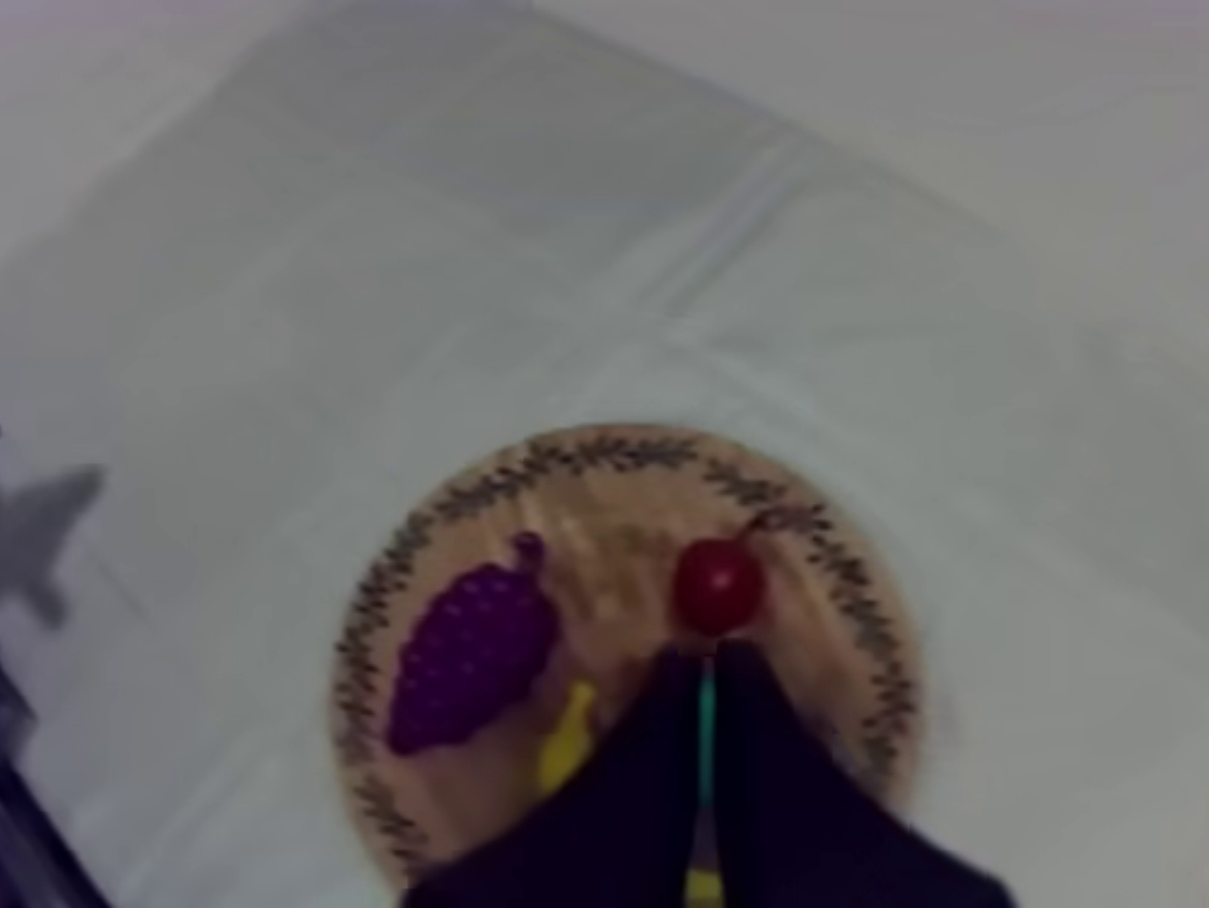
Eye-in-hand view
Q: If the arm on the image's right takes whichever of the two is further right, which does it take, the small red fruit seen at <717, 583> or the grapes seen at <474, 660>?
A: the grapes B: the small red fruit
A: B
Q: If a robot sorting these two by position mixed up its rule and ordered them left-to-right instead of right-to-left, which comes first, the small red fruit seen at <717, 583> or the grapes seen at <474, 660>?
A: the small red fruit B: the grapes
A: B
